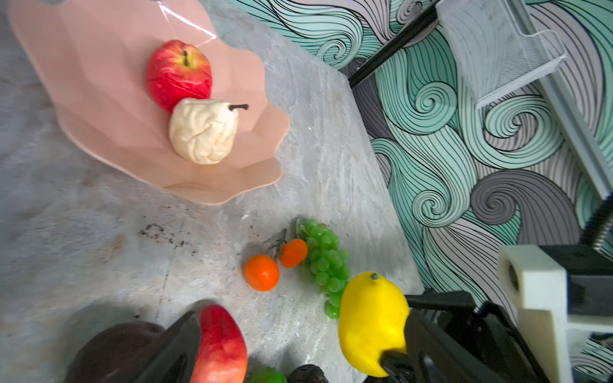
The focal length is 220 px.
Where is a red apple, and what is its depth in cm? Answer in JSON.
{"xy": [177, 76], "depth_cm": 22.2}
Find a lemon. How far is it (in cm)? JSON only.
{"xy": [373, 304], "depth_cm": 17.4}
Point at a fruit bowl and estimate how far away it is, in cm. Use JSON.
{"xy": [90, 44], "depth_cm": 20.4}
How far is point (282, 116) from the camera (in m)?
0.32
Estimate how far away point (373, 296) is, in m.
0.18
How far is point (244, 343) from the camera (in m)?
0.21
